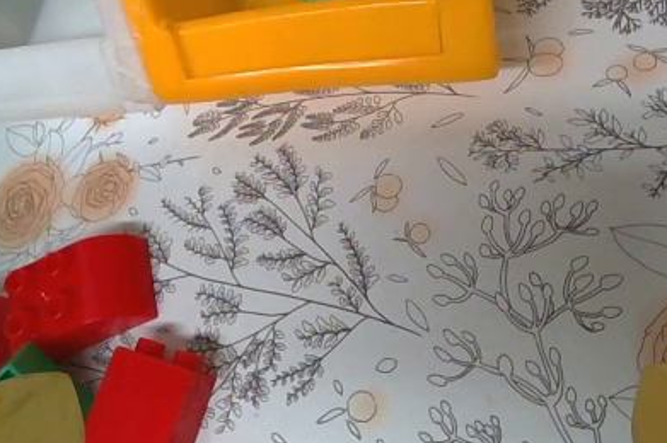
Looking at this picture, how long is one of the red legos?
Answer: 0.051 metres
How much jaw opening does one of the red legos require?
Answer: 0.036 metres
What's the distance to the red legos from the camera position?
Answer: 0.225 metres
